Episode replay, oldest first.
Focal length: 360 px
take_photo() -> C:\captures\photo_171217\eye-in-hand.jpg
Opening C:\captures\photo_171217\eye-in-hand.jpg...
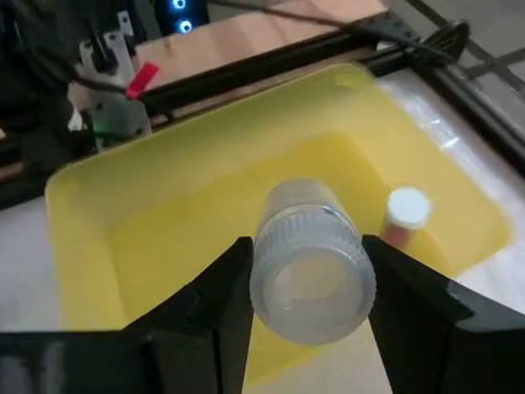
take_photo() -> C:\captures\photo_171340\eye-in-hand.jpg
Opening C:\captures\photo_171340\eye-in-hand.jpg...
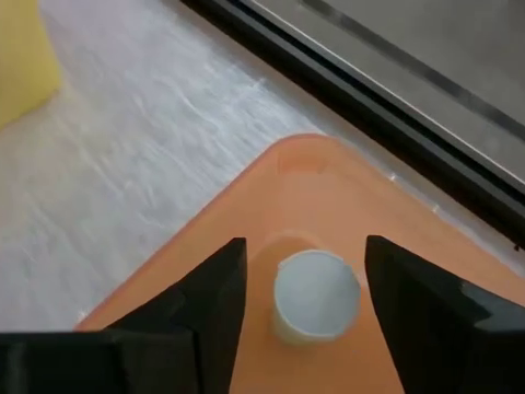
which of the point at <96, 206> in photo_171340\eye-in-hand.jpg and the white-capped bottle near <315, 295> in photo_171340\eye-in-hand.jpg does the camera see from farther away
the point at <96, 206> in photo_171340\eye-in-hand.jpg

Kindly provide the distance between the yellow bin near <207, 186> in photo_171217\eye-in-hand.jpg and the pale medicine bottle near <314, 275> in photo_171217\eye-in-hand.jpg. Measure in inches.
9.1 inches

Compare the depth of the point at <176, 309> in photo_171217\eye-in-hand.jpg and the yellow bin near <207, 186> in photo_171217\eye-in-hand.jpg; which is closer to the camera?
the point at <176, 309> in photo_171217\eye-in-hand.jpg

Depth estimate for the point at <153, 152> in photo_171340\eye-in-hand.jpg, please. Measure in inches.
8.1 inches

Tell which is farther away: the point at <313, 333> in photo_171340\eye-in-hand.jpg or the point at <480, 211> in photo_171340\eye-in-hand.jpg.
the point at <480, 211> in photo_171340\eye-in-hand.jpg

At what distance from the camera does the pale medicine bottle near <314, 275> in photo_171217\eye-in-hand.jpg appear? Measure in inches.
3.4 inches

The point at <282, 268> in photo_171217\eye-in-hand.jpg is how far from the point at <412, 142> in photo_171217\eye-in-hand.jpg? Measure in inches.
7.8 inches

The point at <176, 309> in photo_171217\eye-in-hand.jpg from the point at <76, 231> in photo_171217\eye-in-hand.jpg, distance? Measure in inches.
9.1 inches

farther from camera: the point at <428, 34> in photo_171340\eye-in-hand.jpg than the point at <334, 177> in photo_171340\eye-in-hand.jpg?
yes

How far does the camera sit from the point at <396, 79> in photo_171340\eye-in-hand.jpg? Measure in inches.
9.7 inches

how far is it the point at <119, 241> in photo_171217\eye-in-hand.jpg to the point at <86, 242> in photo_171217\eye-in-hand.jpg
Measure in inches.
1.0 inches

